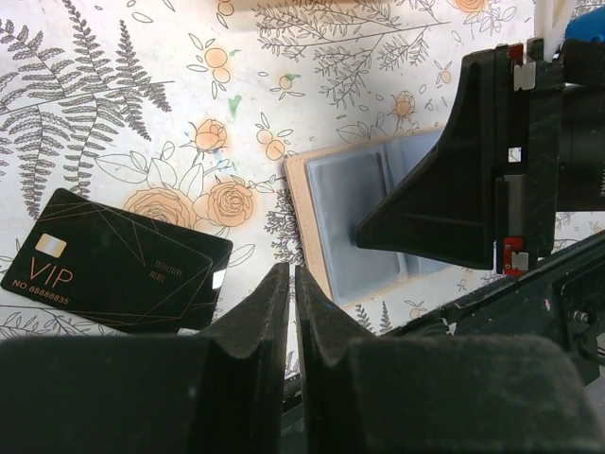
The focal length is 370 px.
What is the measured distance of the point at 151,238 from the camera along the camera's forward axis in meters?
0.197

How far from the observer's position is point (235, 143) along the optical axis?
21.4 centimetres

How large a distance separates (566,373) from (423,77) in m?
0.275

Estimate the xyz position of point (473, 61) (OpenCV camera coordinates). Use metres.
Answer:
(0.074, -0.070, 0.152)

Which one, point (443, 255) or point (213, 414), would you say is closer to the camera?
point (213, 414)

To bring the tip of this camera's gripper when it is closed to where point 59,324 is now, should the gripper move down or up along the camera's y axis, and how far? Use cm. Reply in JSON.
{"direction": "down", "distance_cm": 2.9}

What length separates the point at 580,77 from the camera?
147 mm

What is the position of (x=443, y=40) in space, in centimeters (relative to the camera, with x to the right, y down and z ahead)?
(11.1, -14.2, 27.4)

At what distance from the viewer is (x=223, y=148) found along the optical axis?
211 mm

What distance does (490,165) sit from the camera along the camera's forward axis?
0.536 feet

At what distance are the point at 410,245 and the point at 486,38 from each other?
0.654ft

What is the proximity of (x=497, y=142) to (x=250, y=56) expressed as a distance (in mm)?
142

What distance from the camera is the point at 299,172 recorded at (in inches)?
8.95

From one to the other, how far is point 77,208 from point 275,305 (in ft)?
0.437

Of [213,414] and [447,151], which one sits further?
[447,151]

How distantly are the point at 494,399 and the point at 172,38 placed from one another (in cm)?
22.0

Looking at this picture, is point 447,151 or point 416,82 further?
point 416,82

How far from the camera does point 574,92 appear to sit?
15.0 centimetres

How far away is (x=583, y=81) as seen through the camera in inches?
5.83

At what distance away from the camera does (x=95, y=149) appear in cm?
18.5

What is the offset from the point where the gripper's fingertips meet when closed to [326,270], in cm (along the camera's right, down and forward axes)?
(2.1, 0.8, 8.5)

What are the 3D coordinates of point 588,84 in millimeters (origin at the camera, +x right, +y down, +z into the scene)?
(119, -59, 148)

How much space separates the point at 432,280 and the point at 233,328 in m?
0.227

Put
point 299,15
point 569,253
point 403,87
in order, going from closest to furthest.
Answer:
point 299,15, point 403,87, point 569,253

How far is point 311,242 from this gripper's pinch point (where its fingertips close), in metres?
0.082

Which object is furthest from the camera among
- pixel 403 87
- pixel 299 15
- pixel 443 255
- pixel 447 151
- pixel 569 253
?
pixel 569 253

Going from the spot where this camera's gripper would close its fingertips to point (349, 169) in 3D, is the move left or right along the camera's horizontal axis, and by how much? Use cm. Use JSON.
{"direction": "right", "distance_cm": 3.6}
